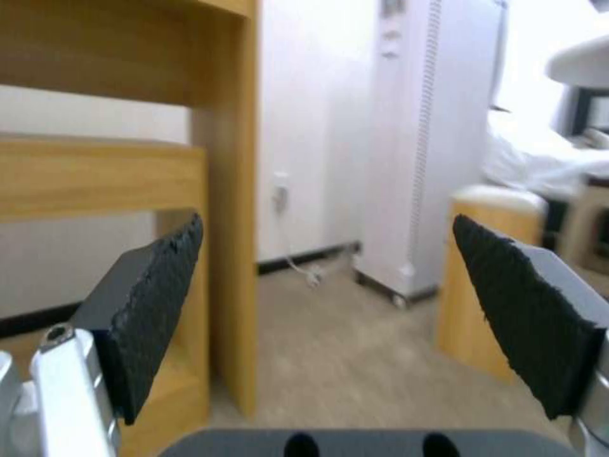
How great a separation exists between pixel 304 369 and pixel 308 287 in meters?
0.532

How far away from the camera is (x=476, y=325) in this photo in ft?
3.116

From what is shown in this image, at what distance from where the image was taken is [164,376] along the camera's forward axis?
703 mm

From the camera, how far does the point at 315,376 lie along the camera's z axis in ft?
2.945

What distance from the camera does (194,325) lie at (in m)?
0.707

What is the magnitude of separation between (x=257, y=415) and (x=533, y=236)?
826 mm

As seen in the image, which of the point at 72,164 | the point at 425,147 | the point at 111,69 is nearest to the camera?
the point at 72,164

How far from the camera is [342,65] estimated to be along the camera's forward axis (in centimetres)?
164.3

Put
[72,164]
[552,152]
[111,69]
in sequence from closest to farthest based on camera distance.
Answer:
[72,164]
[111,69]
[552,152]

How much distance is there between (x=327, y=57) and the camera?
61.97 inches

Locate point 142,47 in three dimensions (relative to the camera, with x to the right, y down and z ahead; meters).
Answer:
(-0.407, -0.337, 0.760)

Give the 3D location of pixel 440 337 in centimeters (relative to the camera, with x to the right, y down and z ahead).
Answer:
(45.7, 28.0, 102.9)

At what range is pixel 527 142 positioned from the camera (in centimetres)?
187.1

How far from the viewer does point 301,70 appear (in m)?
1.495

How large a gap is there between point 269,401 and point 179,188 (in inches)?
18.62

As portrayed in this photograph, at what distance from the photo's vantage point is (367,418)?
77.2 centimetres

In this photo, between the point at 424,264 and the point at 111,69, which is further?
the point at 424,264

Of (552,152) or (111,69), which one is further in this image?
(552,152)

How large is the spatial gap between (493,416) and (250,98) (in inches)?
33.29

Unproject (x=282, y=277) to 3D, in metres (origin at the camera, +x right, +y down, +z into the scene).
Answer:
(-0.112, 0.184, 1.519)

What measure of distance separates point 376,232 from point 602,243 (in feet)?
4.056

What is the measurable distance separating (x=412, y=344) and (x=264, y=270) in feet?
2.512
